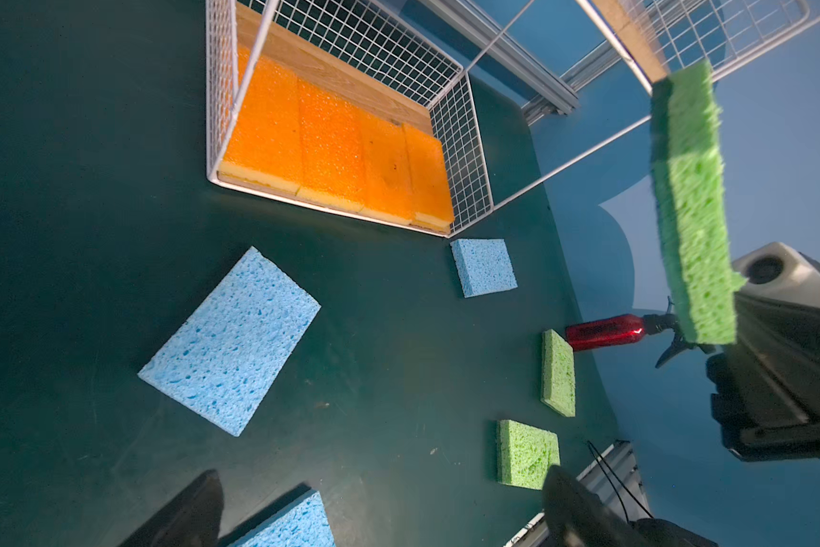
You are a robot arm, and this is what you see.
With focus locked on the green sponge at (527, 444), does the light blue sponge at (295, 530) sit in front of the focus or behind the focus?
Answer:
in front of the focus
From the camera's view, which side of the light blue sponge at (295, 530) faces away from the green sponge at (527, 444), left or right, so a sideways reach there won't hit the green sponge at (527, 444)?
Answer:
left
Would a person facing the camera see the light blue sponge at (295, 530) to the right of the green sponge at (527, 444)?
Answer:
yes
